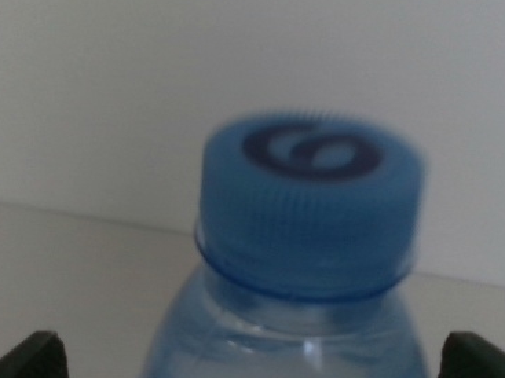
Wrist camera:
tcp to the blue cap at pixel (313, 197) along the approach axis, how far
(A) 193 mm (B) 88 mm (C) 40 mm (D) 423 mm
(A) 193 mm
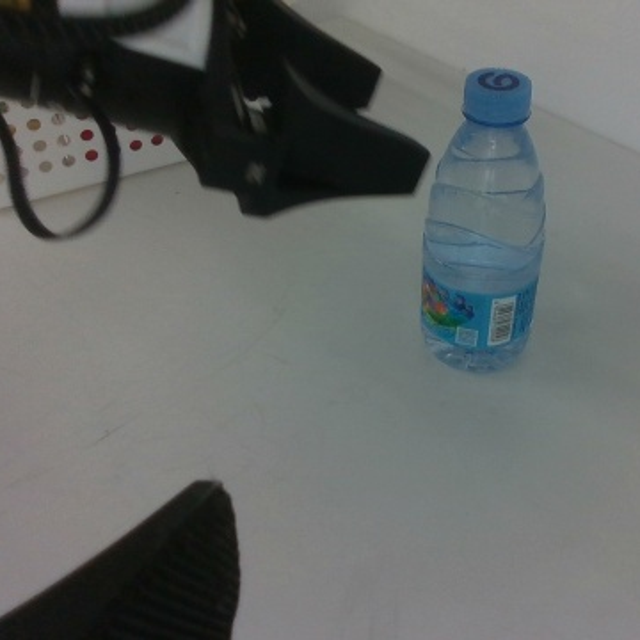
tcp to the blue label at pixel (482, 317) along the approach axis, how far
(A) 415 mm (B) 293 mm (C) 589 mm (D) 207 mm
(B) 293 mm
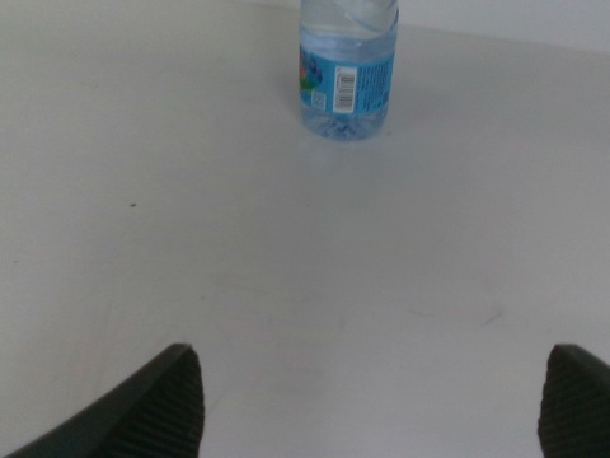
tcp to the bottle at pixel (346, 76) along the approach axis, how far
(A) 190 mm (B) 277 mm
(B) 277 mm
